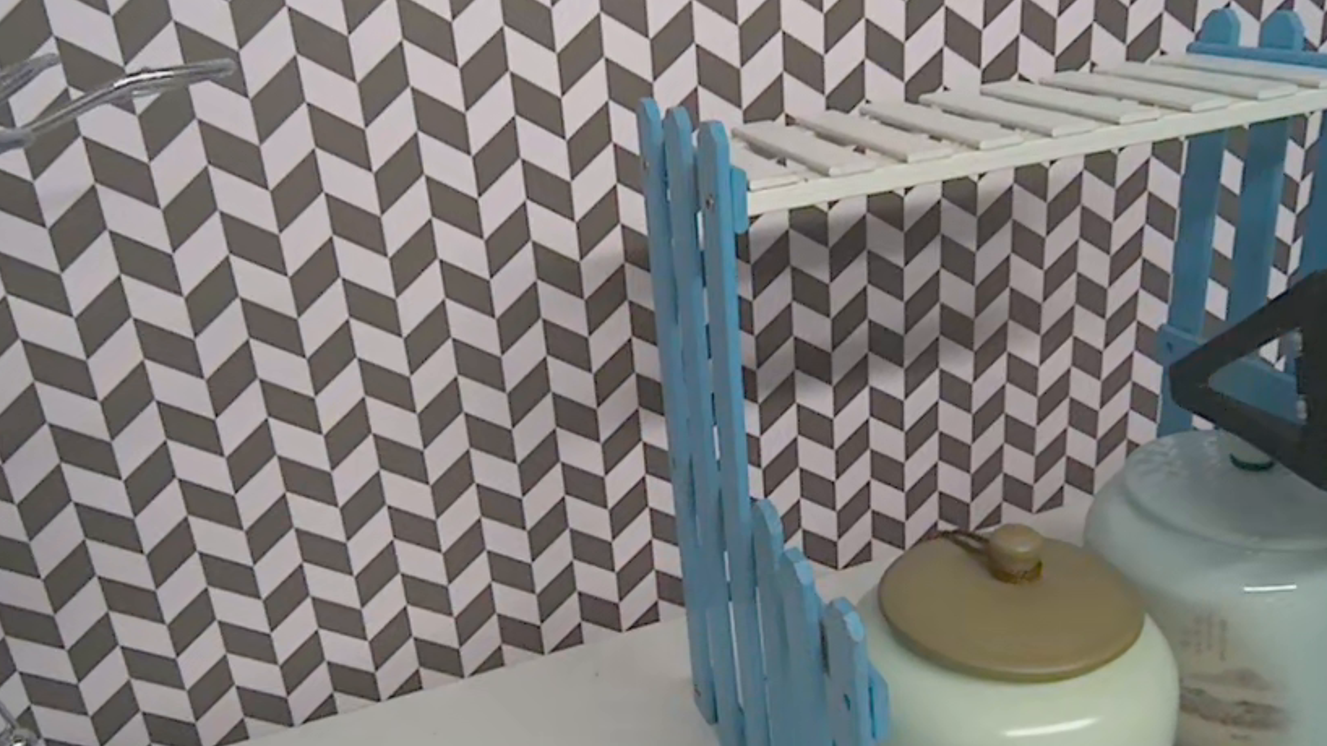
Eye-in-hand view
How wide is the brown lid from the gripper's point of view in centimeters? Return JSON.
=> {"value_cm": 6.0}
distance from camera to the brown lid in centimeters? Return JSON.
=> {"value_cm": 41.0}
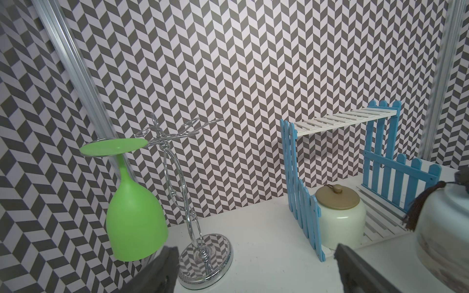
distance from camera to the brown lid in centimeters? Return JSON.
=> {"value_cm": 39.6}
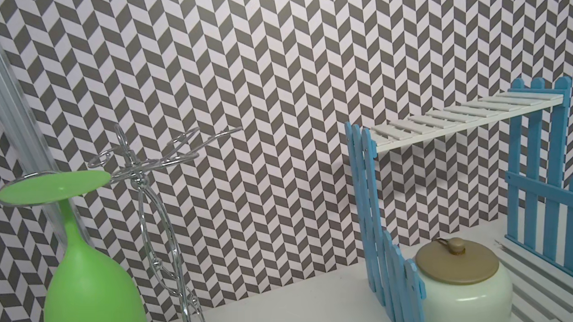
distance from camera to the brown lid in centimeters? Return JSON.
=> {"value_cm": 39.8}
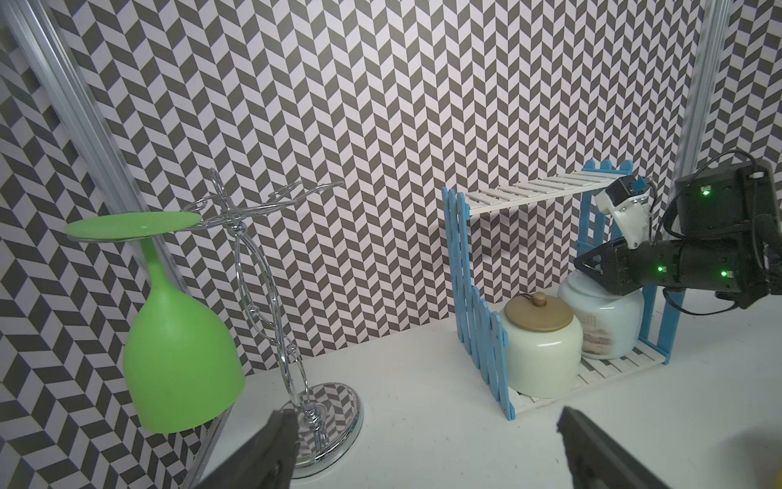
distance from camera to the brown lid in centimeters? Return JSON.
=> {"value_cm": 40.6}
